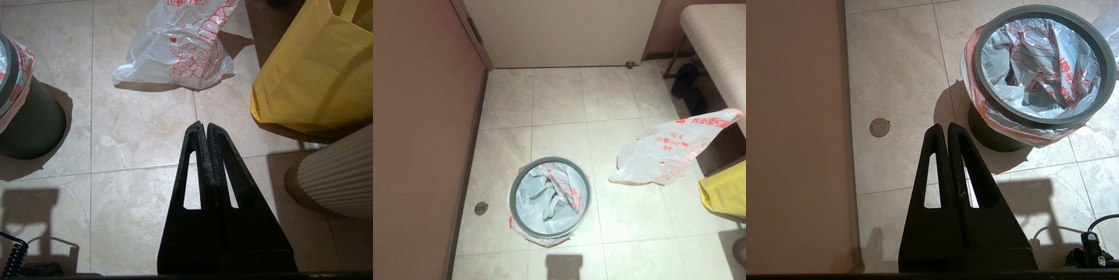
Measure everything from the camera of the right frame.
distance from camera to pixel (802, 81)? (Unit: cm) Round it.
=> The depth is 44 cm.
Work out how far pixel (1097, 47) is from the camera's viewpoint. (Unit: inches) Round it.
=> 19 in, roughly.
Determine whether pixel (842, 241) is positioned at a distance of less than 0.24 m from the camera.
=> No
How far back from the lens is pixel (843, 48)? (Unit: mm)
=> Maybe 774 mm.
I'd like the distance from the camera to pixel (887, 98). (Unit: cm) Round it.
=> Approximately 76 cm.
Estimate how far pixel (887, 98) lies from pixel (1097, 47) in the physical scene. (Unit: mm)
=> They're about 530 mm apart.
